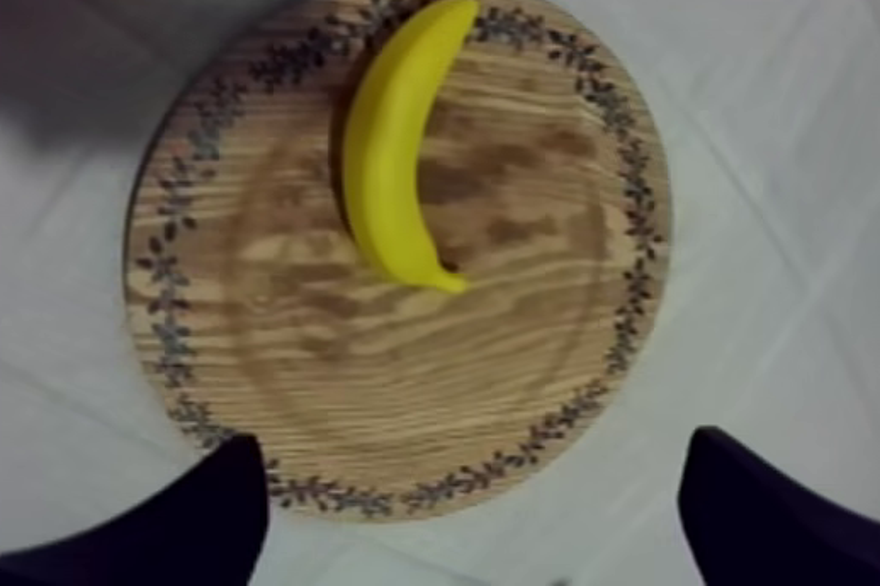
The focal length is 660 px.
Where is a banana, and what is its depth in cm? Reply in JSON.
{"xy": [394, 99], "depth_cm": 28.3}
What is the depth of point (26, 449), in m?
0.286
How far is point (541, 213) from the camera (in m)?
0.367
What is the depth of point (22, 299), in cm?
26.8
